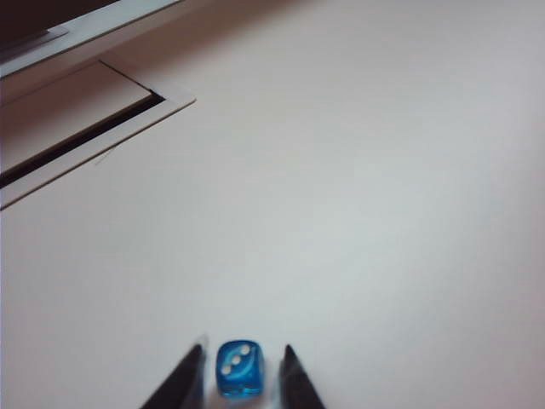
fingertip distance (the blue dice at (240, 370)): 5 mm
